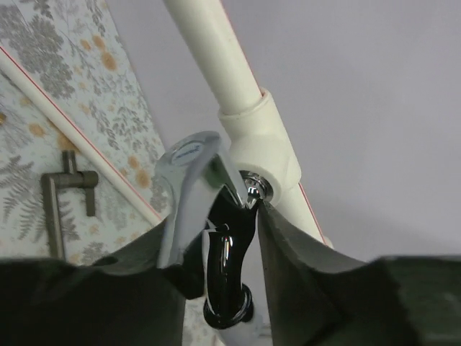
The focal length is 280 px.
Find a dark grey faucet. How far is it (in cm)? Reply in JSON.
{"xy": [70, 178], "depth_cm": 44.0}
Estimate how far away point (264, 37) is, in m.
0.54
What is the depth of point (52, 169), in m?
0.44
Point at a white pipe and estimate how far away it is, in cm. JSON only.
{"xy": [202, 21], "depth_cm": 13.0}
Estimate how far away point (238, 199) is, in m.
0.13
